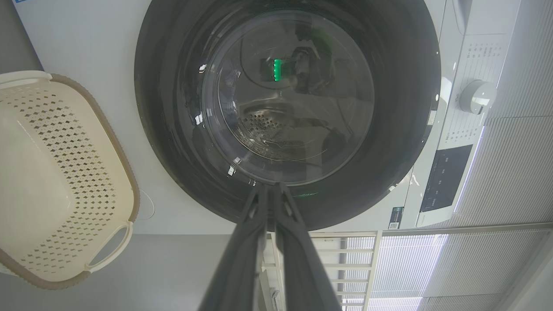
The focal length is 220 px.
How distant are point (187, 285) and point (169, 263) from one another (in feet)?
0.698

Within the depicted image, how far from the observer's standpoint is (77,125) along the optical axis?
404 mm

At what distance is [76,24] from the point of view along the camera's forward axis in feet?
1.251

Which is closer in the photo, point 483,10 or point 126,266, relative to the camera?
point 483,10

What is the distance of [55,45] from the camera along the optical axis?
39.4 cm

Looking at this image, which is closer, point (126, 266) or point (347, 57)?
point (347, 57)

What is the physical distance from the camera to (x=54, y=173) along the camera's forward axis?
0.411m

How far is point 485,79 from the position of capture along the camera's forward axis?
1.293 ft

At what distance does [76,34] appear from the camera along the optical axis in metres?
0.387

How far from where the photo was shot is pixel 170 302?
813mm

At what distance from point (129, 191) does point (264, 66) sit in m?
0.389

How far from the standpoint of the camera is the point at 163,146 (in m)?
0.399

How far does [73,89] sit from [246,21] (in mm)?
322

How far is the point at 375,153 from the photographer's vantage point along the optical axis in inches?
15.80

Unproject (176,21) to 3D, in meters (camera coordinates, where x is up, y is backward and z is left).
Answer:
(0.213, -0.340, 0.159)

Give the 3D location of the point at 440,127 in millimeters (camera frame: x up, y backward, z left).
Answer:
(57, -422, -329)

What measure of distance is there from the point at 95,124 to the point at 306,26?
1.437 feet

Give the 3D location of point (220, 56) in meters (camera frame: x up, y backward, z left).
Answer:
(0.181, -0.394, 0.101)

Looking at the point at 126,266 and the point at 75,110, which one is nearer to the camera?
the point at 75,110

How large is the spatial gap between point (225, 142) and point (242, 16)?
0.768 feet

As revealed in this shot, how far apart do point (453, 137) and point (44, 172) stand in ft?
2.714
